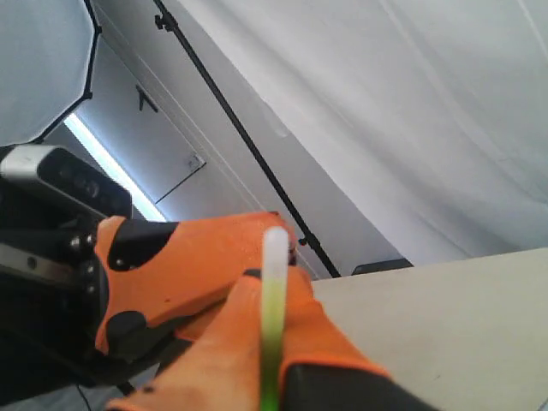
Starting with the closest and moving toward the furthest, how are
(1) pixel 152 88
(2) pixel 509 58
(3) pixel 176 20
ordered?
(2) pixel 509 58
(3) pixel 176 20
(1) pixel 152 88

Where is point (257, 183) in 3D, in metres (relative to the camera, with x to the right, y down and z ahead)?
(-0.060, -0.015, 1.653)

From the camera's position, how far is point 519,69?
61.7cm

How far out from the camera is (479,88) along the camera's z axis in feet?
2.200

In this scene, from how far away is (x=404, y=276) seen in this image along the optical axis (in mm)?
773

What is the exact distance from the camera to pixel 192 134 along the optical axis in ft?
5.747

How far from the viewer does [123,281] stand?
166 millimetres

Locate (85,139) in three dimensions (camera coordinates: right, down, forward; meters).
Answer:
(-0.988, -0.250, 2.240)

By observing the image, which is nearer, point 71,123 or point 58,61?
point 58,61

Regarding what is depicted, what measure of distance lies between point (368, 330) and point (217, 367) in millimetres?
675

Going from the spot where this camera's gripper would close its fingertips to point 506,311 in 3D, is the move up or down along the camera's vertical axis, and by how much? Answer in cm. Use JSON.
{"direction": "down", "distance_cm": 12.2}

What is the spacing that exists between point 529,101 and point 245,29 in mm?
576

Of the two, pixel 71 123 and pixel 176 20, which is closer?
pixel 176 20

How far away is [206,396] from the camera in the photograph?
6.1 cm

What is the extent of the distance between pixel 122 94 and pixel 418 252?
1507 millimetres

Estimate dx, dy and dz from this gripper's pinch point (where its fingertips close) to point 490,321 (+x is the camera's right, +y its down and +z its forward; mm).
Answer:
(273, 136, 414)

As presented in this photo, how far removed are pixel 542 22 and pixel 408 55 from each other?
7.85 inches

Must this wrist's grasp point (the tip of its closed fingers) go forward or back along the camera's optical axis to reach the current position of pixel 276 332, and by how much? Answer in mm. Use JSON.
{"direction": "back", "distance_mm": 37}

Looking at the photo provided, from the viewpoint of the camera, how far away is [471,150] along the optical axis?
73.9 centimetres

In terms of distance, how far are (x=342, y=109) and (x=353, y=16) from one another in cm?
19.2

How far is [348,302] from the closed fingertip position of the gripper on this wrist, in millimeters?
743

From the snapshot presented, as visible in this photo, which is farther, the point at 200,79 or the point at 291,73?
the point at 200,79

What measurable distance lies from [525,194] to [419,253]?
0.268 metres

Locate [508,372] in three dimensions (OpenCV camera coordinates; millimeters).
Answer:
(249, 195, 450)

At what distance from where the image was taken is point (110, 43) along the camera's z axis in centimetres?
174.8

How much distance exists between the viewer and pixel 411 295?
70.0 centimetres

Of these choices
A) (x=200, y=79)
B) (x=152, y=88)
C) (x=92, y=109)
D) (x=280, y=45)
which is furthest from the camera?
(x=92, y=109)
